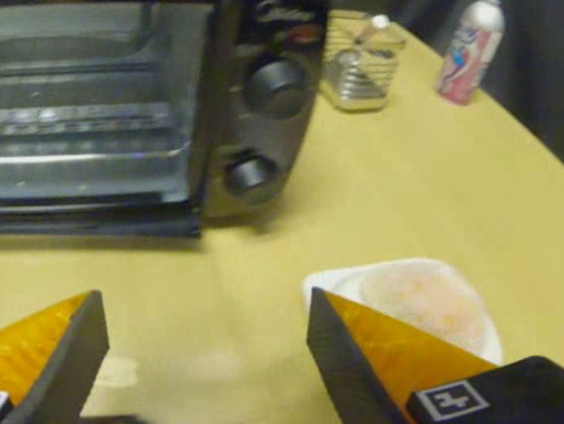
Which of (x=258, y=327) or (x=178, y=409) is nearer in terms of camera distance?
(x=178, y=409)

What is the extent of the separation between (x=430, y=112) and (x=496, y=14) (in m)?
0.18

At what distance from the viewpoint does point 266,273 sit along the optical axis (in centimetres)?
28.3

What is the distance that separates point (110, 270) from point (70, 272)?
0.03 metres

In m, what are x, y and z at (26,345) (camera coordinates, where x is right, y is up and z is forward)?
(-0.070, -0.048, 0.099)

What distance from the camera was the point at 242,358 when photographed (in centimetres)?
23.4

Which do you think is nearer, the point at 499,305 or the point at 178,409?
the point at 178,409

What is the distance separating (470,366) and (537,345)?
0.27 meters

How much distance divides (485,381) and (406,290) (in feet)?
0.64

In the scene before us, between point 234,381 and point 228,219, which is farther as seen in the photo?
point 228,219

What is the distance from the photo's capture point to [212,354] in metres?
0.23

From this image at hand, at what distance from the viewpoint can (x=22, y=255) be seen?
0.23 meters

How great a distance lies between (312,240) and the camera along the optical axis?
316mm

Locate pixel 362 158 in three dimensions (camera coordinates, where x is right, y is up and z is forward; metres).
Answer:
(0.081, 0.059, 0.410)

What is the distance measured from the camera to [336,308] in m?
0.14

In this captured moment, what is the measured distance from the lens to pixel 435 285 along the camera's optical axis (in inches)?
10.99

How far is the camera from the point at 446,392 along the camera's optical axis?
81mm

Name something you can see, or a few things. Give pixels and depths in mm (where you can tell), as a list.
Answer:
- small wire basket (358, 67)
- round pale-wood tabletop (209, 273): 271 mm
- upright pink-and-white spray bottle (472, 45): 498 mm
